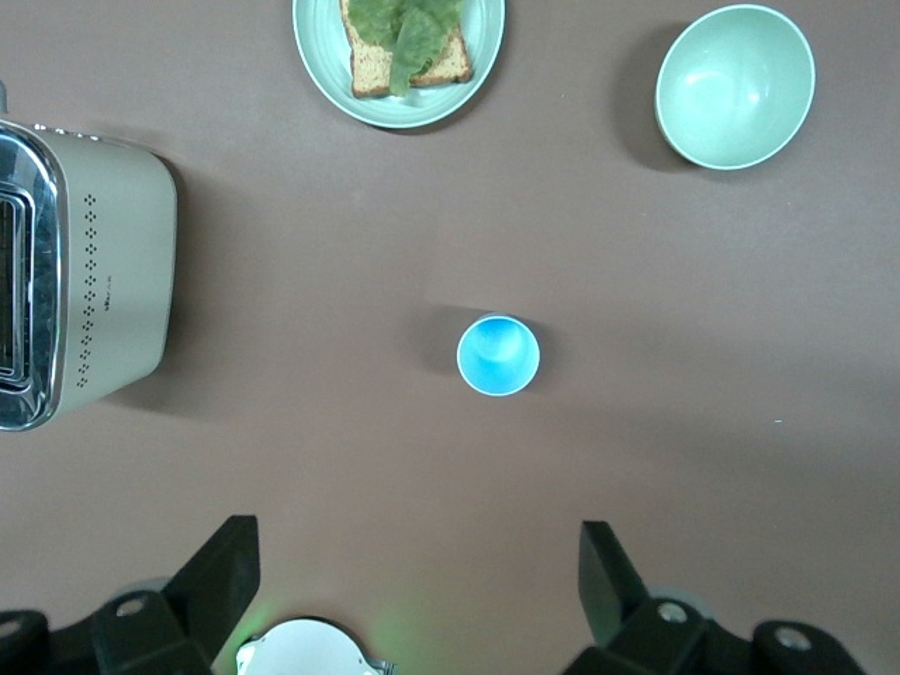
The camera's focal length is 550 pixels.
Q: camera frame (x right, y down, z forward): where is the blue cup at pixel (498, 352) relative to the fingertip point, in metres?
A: (0.058, -0.053, 0.425)
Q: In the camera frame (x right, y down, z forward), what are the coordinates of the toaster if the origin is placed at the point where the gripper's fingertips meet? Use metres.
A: (-0.285, -0.177, 0.270)
